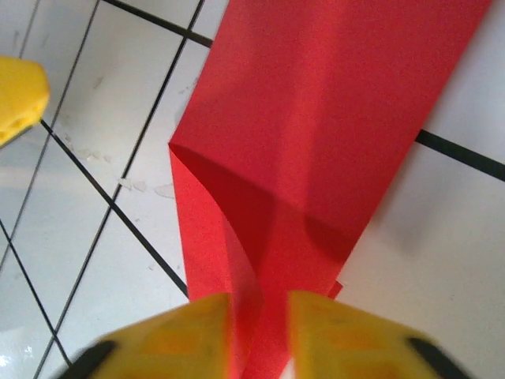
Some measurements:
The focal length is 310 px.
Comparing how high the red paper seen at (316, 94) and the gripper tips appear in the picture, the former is higher.
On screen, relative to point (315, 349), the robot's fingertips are higher.
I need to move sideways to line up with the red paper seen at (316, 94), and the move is 20 millimetres right.
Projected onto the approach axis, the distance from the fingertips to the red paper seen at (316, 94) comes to 45 millimetres.
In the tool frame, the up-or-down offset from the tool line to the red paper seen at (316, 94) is 54 millimetres up.
